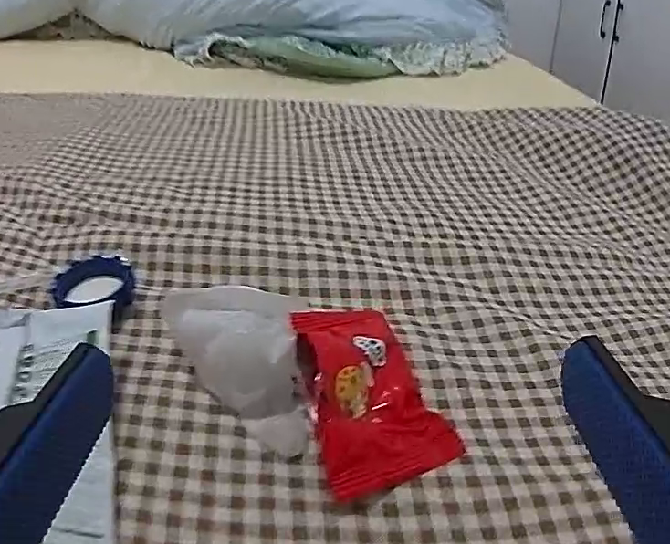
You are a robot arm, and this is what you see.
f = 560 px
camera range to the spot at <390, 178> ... 21.0 inches
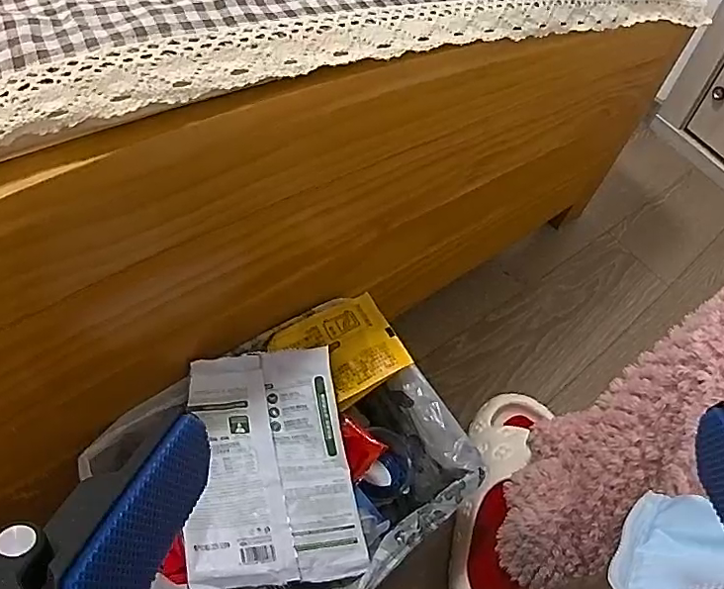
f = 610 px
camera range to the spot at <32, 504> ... 16.4 inches
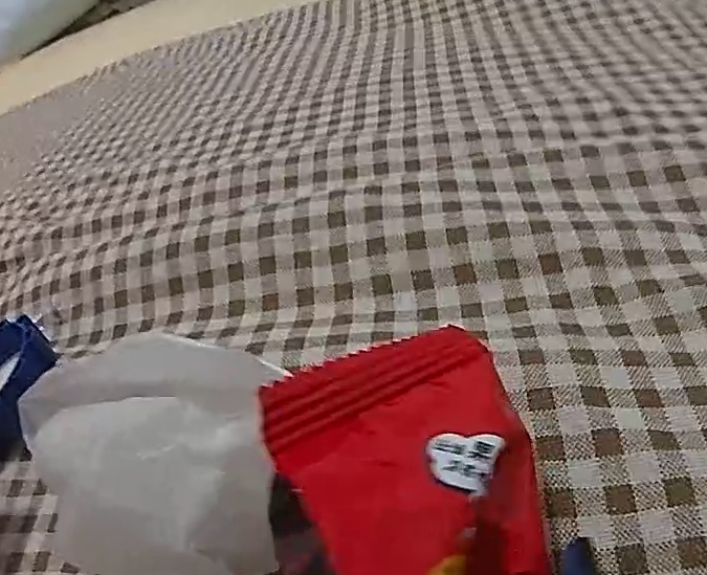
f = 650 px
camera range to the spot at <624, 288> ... 6.7 inches
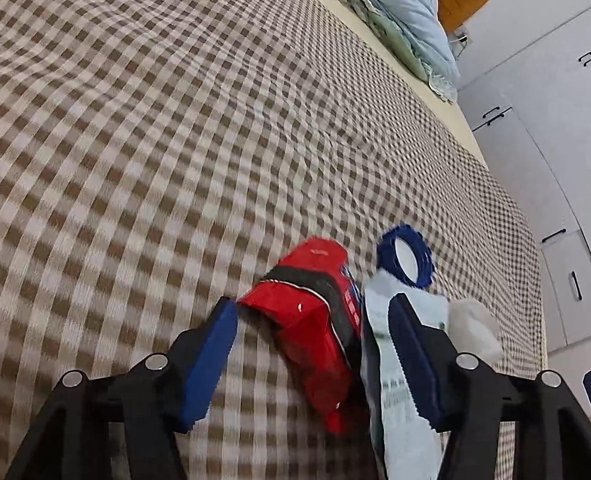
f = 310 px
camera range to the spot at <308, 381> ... 4.9 inches
